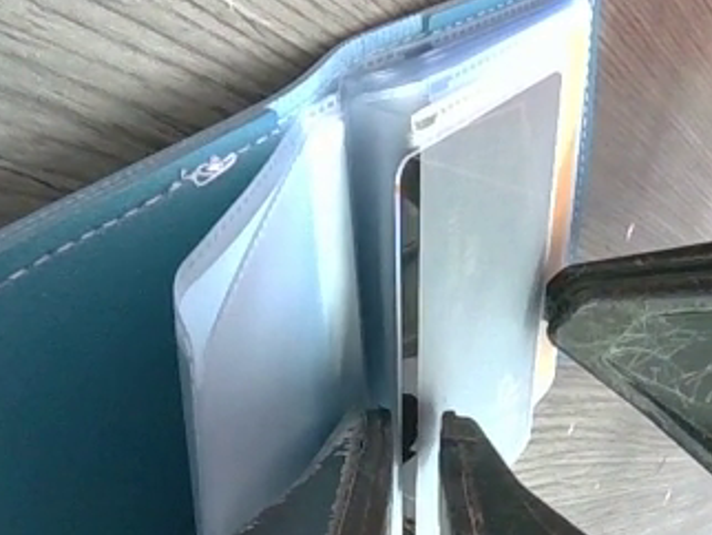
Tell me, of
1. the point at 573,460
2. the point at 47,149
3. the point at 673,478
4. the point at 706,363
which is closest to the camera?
the point at 47,149

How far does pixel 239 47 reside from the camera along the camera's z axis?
0.391 ft

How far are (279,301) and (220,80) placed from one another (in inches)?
1.19

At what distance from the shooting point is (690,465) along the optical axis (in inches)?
15.97

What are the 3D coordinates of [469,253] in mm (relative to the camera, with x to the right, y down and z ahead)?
(19, -2, 147)

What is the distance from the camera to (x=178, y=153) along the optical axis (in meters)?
0.113

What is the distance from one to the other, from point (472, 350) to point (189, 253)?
0.063m

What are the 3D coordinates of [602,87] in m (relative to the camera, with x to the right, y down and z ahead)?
(0.060, -0.044, 0.211)

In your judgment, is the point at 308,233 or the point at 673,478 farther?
the point at 673,478

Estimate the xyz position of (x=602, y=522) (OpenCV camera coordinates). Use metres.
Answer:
(0.092, 0.095, 0.313)

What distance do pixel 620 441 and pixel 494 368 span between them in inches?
6.11

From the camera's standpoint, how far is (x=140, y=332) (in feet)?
0.372

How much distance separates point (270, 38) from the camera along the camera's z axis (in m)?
0.123

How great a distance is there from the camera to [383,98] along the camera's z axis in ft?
0.401

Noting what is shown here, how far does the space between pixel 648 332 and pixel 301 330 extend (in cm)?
7.7

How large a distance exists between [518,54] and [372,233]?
0.137ft

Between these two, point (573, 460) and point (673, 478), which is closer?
point (573, 460)

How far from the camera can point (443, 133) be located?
0.129m

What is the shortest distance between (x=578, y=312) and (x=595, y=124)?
0.221ft

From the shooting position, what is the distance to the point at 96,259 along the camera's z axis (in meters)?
0.106

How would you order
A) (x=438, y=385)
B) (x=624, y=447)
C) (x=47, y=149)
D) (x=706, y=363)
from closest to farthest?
(x=47, y=149) → (x=438, y=385) → (x=706, y=363) → (x=624, y=447)

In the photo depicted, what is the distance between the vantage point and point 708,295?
16.2 centimetres
